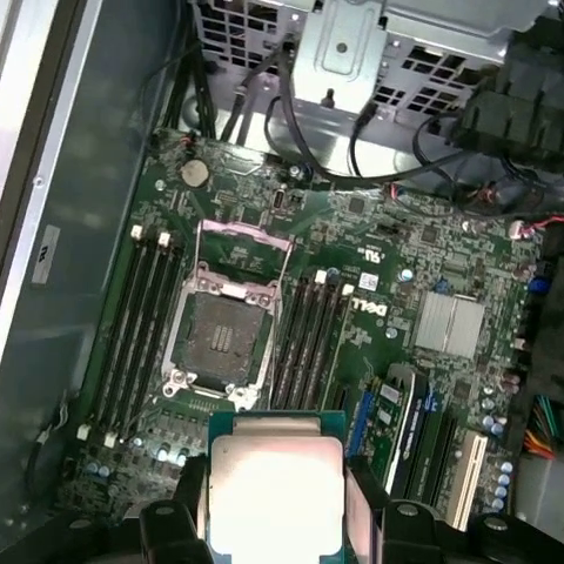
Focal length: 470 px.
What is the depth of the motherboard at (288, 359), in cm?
35.0
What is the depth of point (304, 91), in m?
0.270
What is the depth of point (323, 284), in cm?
33.7
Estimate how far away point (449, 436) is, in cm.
33.7
